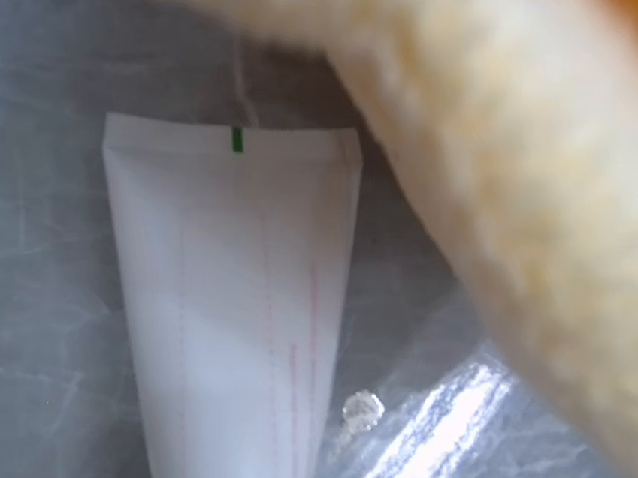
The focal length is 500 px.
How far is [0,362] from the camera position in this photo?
3.39 inches

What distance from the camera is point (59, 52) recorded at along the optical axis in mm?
101

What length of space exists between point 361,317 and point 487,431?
34 mm

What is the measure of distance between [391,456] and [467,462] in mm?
16

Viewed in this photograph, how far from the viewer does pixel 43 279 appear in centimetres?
9.1

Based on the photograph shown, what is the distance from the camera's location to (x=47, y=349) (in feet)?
0.291

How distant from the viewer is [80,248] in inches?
3.70

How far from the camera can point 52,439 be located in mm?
86

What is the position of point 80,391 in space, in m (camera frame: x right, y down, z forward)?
(-0.046, 0.027, 0.089)

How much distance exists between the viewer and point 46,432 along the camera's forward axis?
0.281ft

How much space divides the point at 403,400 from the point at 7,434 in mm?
77

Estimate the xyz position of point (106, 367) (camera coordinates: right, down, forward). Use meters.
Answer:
(-0.041, 0.023, 0.091)

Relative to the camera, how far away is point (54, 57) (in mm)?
100

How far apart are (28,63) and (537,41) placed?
96 mm

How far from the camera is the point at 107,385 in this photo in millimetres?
90

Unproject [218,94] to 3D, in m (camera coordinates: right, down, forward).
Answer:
(-0.022, -0.028, 0.107)
